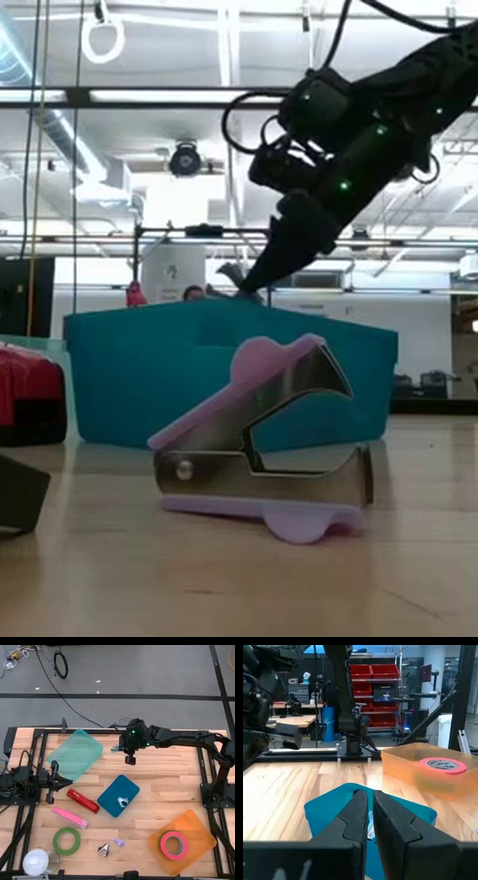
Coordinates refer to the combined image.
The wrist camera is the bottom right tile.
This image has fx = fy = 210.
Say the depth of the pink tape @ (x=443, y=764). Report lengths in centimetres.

57.4

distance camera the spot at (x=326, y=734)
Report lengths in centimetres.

363.8

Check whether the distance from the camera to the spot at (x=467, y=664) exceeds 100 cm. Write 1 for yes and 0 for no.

0

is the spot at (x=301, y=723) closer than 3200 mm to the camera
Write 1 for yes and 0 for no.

1

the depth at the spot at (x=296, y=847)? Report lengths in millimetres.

35

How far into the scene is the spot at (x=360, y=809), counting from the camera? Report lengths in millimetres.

81

